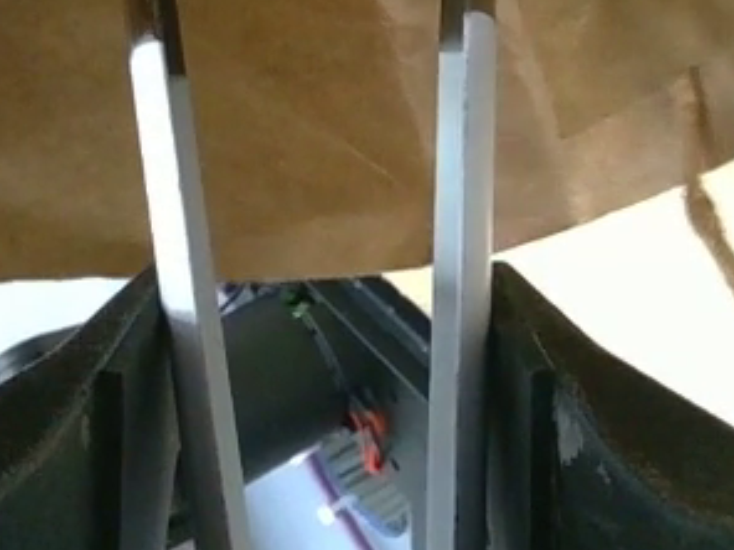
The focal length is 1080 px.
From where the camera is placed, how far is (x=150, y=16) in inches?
4.99

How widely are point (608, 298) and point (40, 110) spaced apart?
0.164 m

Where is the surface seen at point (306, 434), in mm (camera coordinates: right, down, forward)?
(-24, 61, 420)

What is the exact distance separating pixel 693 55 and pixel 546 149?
1.30 inches

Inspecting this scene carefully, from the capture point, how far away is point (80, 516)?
90mm

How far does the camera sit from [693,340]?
25.9 cm

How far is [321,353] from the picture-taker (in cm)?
42.0

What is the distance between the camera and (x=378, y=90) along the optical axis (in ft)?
0.612

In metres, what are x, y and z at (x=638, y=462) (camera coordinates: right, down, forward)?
(0.020, 0.013, 0.081)

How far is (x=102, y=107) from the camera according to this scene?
0.168 meters

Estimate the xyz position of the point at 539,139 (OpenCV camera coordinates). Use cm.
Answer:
(3.4, -2.7, 21.1)

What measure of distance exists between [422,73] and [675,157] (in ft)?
0.194

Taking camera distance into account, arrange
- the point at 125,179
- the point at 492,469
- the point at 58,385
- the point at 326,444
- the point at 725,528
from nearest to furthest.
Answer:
1. the point at 725,528
2. the point at 58,385
3. the point at 492,469
4. the point at 125,179
5. the point at 326,444

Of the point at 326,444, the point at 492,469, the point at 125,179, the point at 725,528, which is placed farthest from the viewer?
the point at 326,444

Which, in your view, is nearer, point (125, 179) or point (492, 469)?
point (492, 469)

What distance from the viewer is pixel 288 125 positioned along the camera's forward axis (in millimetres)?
182

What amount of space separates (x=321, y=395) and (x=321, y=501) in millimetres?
121

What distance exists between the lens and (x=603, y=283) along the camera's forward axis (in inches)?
11.01

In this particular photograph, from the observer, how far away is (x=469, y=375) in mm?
129

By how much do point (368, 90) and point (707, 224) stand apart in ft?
0.301

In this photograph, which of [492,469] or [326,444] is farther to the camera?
[326,444]

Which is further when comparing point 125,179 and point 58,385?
point 125,179

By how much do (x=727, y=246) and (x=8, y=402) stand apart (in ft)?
0.583
